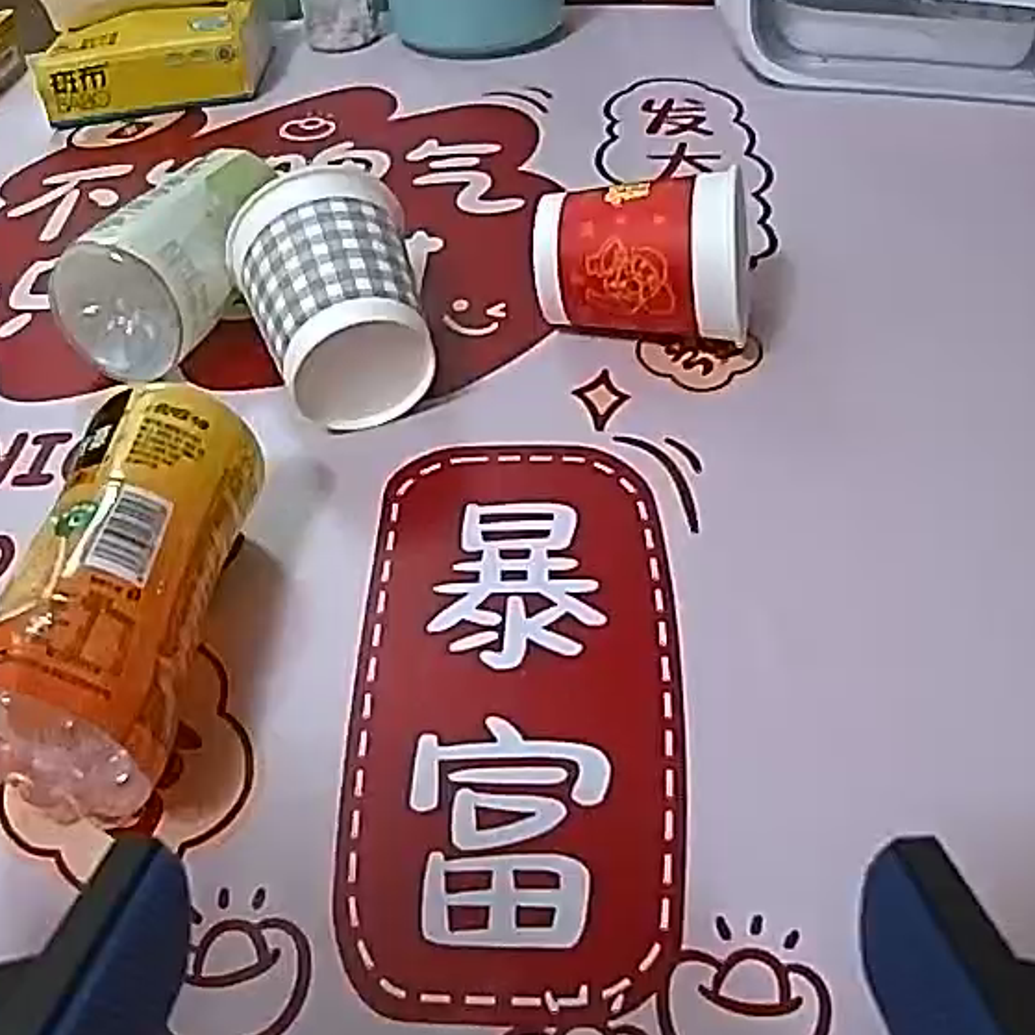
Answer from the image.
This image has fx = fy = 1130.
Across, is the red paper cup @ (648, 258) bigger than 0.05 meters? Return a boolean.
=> true
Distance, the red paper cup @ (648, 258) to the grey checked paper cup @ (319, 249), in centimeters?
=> 11.9
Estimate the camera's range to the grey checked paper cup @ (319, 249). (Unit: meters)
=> 0.390
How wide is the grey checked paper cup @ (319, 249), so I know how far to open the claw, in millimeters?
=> 59
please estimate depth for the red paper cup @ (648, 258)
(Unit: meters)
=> 0.401
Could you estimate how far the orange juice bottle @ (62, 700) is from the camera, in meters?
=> 0.260
